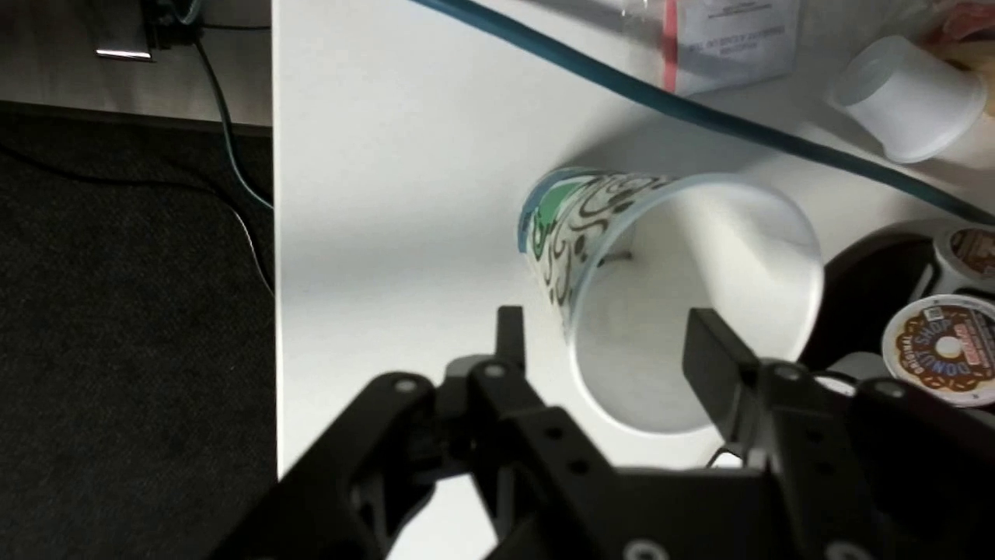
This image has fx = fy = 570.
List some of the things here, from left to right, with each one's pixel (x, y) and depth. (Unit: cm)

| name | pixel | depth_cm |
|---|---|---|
| teal cable | [549, 50] | 22.0 |
| white labeled packet | [706, 45] | 26.1 |
| white plastic cup | [919, 106] | 26.1 |
| donut shop coffee pod | [944, 345] | 24.9 |
| donut shop coffee pod | [964, 259] | 27.9 |

